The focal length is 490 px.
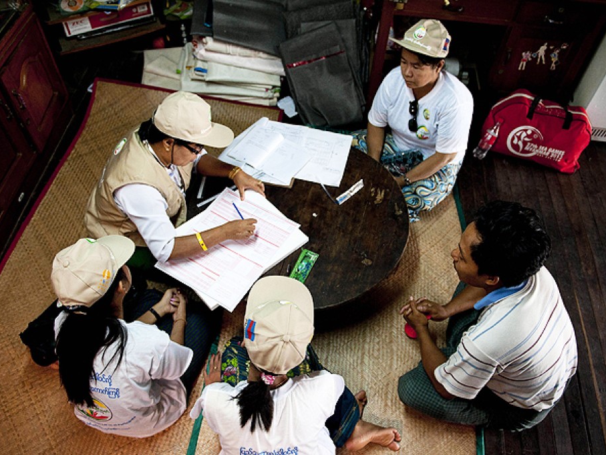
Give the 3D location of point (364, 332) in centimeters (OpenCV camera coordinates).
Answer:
(27, 46, 210)

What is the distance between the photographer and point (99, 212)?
179cm

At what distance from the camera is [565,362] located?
1.50 m

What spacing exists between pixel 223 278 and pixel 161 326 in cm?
36

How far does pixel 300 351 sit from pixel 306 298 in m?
0.17

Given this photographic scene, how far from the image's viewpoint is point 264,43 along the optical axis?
2877mm

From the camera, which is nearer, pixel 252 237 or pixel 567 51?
pixel 252 237

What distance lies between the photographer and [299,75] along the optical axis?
2809mm

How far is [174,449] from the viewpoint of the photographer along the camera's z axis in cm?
179

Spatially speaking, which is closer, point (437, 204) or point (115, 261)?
point (115, 261)

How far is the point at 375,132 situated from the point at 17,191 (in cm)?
185

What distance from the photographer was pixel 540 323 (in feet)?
4.58

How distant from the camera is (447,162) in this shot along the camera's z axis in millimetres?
2215

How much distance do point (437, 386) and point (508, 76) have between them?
1961 mm

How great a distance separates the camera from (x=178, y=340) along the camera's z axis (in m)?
1.78

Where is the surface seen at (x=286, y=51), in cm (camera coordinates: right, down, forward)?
(-9, -101, 280)

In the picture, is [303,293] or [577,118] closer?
[303,293]

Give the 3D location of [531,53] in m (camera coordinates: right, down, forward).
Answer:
(1.27, -0.97, 2.70)

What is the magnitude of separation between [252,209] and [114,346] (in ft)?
2.33

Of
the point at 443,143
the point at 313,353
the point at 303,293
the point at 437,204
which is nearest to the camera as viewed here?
the point at 303,293

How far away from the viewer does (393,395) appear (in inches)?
76.6

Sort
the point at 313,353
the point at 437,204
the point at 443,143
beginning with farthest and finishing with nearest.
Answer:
the point at 437,204 → the point at 443,143 → the point at 313,353

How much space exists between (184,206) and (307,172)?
51cm
